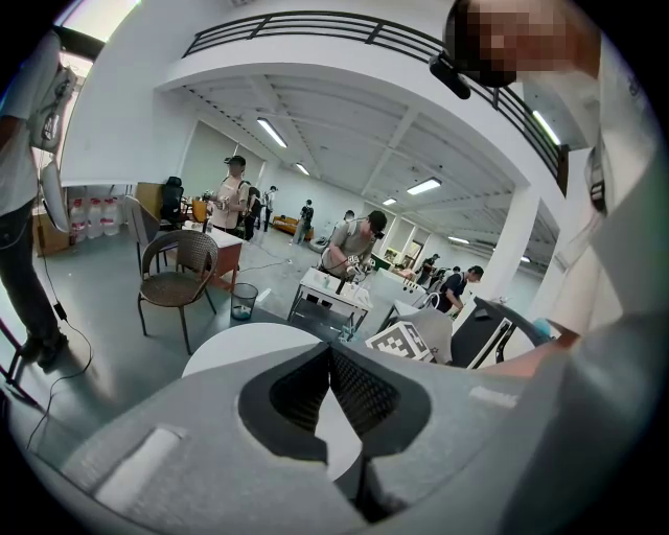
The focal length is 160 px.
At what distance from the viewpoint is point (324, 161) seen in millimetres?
4208

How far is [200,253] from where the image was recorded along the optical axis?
0.935m

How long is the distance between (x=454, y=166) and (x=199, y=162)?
516.2 cm

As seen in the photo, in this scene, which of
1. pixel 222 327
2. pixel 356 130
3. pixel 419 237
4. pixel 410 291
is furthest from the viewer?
pixel 419 237

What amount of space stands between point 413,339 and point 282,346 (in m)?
0.442

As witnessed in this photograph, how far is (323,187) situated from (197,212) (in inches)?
143.69

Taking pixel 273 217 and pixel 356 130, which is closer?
pixel 356 130

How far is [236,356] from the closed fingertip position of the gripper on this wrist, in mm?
443

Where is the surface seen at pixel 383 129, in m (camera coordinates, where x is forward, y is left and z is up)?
(1.825, -0.756, 1.980)

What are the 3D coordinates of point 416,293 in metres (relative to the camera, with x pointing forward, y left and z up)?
(3.547, -2.078, -0.702)

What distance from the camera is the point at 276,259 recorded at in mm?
3557

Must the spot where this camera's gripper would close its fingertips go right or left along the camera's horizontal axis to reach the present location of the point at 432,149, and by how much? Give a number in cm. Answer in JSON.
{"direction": "right", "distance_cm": 146.8}

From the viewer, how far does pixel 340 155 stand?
3.396 meters

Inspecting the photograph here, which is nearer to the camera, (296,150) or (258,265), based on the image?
(258,265)

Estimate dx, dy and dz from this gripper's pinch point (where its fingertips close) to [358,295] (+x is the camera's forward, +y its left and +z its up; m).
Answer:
(1.402, -0.253, -0.248)

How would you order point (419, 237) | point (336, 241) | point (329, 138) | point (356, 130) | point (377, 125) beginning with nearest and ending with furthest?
point (336, 241) < point (377, 125) < point (356, 130) < point (329, 138) < point (419, 237)

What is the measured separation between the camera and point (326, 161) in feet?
13.579

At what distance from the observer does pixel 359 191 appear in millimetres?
4702

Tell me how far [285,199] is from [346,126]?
3552 millimetres

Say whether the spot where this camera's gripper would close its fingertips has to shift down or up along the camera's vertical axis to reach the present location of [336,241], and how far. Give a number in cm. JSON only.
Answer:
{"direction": "up", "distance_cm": 28.2}

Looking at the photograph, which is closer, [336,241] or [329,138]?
[336,241]

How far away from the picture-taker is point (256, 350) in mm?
431

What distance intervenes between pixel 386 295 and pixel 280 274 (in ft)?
8.544

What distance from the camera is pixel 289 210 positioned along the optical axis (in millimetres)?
5252

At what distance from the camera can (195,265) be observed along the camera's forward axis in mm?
928

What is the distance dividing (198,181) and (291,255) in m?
3.078

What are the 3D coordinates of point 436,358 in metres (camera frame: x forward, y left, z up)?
(0.799, -0.661, -0.596)
